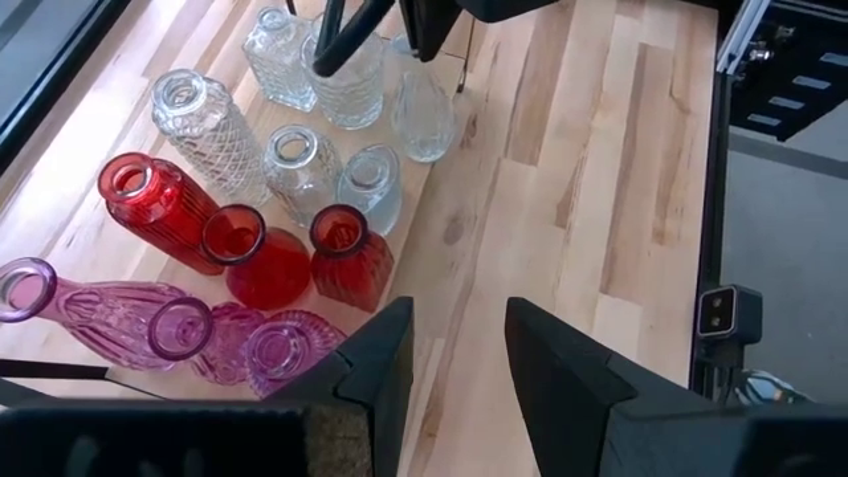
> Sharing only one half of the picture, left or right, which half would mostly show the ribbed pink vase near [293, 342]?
left
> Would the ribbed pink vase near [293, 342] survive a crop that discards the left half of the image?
no
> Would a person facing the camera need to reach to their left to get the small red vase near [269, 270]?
no
